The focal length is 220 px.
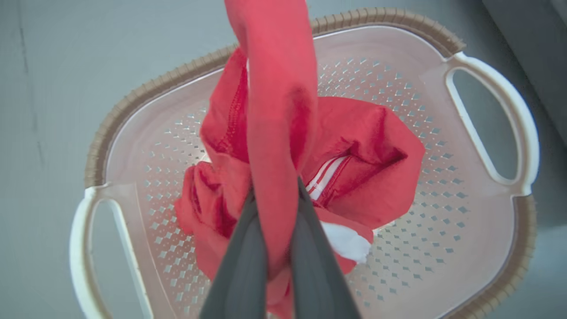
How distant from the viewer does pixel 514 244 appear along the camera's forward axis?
14.2cm

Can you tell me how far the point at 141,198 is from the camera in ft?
0.600

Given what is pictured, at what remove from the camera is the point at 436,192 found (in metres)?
0.210

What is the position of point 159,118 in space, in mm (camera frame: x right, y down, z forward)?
(-103, -28, 177)

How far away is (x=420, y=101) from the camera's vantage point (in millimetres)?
198

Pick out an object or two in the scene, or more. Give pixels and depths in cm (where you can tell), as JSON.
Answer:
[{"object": "red garment", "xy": [274, 89]}, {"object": "basket", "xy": [146, 90], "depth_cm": 15.1}]

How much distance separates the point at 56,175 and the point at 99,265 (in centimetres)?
14.5

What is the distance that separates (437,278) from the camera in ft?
0.545

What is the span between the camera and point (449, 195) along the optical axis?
198 millimetres

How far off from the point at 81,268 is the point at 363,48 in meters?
0.259

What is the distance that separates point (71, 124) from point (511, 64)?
680 millimetres

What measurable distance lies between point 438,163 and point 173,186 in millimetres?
264

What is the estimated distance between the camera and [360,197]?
0.189m

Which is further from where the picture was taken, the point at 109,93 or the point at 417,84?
the point at 109,93

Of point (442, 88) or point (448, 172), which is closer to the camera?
point (442, 88)

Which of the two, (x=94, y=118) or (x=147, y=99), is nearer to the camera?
(x=147, y=99)

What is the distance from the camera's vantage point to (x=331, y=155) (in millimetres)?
206

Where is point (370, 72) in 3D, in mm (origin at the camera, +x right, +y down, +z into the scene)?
(88, -81, 216)
